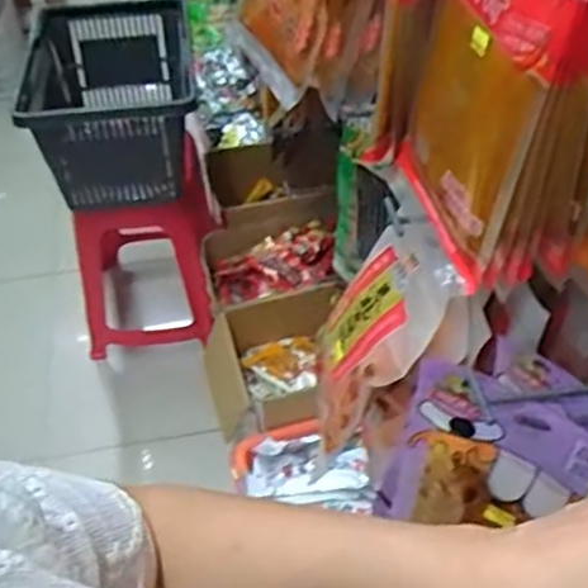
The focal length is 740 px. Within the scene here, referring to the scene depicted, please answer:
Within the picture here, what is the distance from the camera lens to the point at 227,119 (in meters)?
1.913

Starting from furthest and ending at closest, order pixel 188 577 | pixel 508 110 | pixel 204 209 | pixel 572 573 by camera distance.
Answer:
pixel 204 209, pixel 508 110, pixel 188 577, pixel 572 573

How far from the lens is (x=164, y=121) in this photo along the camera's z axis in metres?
1.302

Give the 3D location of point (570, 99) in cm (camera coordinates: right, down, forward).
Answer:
(15.3, -10.8, 40.7)

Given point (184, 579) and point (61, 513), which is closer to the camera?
point (61, 513)

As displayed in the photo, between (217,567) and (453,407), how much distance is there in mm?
228

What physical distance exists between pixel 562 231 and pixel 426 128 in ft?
0.456

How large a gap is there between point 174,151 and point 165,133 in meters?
0.045

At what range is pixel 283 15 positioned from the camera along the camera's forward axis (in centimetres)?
69.1

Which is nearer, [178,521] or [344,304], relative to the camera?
[178,521]

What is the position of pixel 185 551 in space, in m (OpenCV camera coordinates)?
(-0.055, 0.131, 0.376)

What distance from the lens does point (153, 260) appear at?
79.21 inches

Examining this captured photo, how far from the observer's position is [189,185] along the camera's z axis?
1595 mm

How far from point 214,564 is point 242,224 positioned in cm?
126.1

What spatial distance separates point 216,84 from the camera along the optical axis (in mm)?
2106

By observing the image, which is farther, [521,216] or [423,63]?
[423,63]

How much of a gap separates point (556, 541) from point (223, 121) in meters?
1.737

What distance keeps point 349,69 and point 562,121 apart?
0.299m

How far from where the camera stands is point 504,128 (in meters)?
0.447

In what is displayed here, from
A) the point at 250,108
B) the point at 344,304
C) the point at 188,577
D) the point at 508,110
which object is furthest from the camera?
the point at 250,108

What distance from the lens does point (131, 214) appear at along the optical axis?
1483 mm

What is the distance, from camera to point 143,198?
143.2 centimetres

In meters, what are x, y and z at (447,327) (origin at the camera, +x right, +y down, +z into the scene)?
(0.111, 0.024, 0.536)
